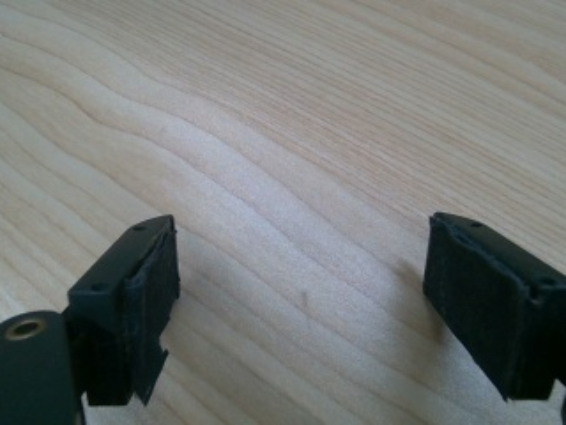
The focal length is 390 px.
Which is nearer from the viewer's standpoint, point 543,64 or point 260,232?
point 260,232

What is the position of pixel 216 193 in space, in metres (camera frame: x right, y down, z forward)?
(-0.021, -0.006, 0.120)

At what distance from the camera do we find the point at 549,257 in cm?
11.3

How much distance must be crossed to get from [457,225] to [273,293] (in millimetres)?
49

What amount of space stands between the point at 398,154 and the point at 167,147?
0.078m

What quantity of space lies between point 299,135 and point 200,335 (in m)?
0.073

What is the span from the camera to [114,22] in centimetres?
16.1

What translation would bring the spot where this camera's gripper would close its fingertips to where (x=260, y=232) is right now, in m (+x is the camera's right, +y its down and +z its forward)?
(-0.012, 0.000, 0.001)

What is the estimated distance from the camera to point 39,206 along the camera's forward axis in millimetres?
116

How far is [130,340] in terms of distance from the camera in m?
0.063

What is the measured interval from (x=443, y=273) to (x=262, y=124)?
0.079 meters

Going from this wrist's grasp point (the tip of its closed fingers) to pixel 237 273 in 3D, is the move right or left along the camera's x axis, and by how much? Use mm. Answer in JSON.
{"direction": "left", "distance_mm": 18}

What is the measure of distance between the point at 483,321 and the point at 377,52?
0.394 ft

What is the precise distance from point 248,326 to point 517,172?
0.100 m

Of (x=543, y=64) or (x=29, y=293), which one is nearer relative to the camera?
(x=29, y=293)

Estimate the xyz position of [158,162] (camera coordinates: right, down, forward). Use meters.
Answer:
(-0.041, -0.017, 0.125)

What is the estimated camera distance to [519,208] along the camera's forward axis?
0.121 m

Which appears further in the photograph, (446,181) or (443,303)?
(446,181)

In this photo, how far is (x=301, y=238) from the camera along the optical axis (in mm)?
113

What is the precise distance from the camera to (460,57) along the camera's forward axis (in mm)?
156

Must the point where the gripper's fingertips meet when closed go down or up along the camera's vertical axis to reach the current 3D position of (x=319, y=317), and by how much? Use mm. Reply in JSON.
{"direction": "down", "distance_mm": 21}

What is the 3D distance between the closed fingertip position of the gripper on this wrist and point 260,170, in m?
0.026

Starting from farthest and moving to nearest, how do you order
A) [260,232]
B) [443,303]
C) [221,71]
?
[221,71] > [260,232] > [443,303]

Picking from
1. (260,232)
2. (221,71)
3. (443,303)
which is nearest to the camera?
(443,303)

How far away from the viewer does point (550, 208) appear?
12.2 centimetres

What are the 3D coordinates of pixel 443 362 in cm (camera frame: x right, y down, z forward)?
(4.0, 3.7, 9.7)

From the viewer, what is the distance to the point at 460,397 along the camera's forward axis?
0.094 m
